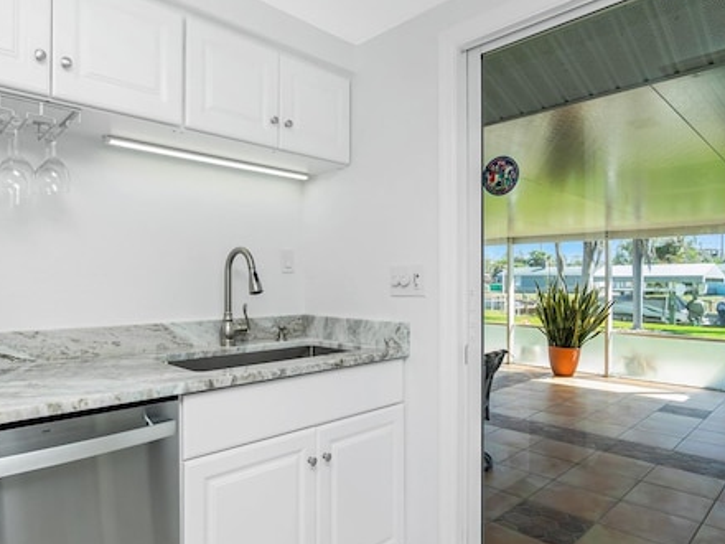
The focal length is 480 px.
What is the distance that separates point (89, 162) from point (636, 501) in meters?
2.33

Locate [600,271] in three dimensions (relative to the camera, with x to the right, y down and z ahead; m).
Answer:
(0.80, 0.00, 1.64)

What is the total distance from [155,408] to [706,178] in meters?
1.68

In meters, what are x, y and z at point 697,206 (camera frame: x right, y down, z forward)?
(0.96, -0.19, 1.42)

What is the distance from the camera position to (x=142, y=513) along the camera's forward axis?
4.09 ft

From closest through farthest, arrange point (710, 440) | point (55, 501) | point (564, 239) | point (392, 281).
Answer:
1. point (55, 501)
2. point (710, 440)
3. point (564, 239)
4. point (392, 281)

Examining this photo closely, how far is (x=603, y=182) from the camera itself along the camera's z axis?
1.60m

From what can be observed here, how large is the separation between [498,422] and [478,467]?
7.5 inches

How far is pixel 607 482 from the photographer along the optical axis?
171cm

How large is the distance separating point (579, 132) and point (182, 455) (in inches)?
64.5

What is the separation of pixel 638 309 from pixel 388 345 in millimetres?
940

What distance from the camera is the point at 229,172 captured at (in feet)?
7.34

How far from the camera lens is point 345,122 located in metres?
2.22

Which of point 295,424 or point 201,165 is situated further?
point 201,165

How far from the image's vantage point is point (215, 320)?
2.12 meters

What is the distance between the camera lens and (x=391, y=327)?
81.2 inches

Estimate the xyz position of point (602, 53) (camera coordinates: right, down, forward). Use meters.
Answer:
(0.79, -0.72, 1.64)

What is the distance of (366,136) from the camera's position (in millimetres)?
2198

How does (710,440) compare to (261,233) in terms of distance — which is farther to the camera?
(261,233)

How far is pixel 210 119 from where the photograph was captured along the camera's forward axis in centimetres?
173

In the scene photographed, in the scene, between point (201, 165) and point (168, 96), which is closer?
point (168, 96)

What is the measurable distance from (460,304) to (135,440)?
4.00ft

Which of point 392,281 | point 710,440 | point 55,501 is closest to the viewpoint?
point 55,501
